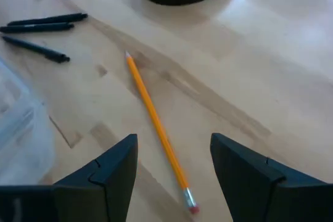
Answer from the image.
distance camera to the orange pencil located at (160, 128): 0.20 m
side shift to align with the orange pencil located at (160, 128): Left by 0.01 m
